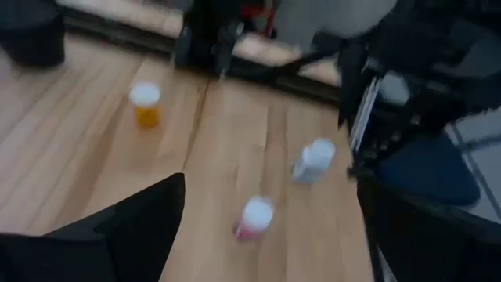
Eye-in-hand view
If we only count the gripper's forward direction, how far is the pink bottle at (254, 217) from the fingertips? about 17.6 cm
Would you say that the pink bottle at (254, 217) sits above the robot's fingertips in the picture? no
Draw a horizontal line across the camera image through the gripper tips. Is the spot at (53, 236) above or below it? below
